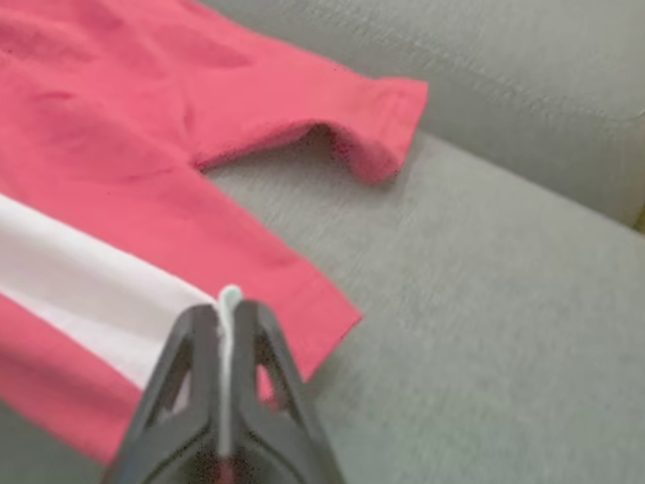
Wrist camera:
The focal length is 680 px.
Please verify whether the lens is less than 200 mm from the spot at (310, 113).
no
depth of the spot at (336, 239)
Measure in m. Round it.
I'd estimate 0.25 m.
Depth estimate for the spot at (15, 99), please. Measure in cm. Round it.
I'd say 23 cm.
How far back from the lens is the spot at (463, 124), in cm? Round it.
The camera is 48 cm from the spot at (463, 124).
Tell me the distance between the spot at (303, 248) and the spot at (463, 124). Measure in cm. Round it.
They're about 27 cm apart.
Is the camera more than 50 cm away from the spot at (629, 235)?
no
